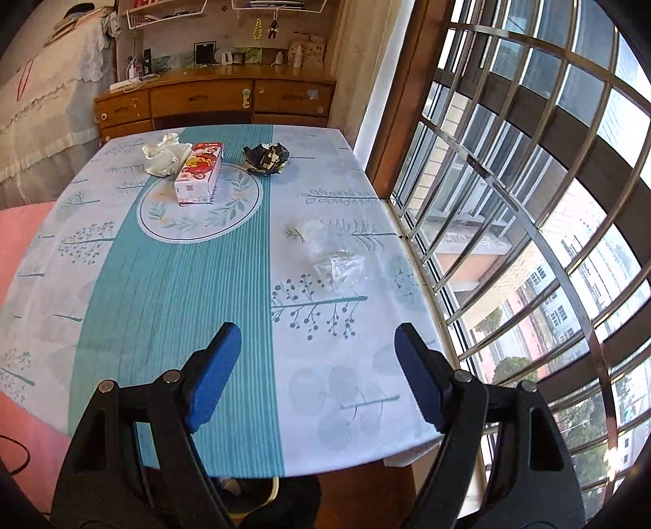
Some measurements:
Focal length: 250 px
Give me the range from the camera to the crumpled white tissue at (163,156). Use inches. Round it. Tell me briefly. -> Somewhere near 13 in.
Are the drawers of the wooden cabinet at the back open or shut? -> The drawers are shut.
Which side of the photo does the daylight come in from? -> Daylight comes in from the right side, through the window.
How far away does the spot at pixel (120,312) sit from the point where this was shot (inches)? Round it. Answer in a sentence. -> The spot at pixel (120,312) sits about 8 in away.
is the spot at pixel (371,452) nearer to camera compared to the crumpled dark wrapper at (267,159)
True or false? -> True
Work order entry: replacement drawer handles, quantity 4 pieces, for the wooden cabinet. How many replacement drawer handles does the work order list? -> 4 pieces
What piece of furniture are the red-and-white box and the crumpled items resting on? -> Table
